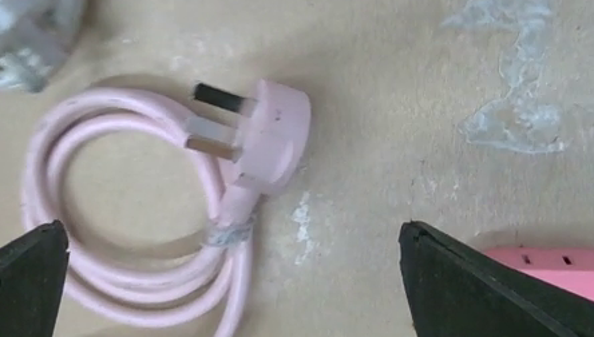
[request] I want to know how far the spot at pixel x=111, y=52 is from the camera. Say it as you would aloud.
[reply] twenty-one centimetres
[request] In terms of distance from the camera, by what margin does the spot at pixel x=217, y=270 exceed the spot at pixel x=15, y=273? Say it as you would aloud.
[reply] twelve centimetres
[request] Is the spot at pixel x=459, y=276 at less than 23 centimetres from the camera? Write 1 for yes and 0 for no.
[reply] 1
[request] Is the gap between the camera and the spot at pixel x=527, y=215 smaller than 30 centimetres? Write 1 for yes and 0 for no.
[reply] 1
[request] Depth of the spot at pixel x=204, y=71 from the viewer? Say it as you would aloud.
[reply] twenty-one centimetres
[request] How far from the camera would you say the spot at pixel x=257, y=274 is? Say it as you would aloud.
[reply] twenty-three centimetres
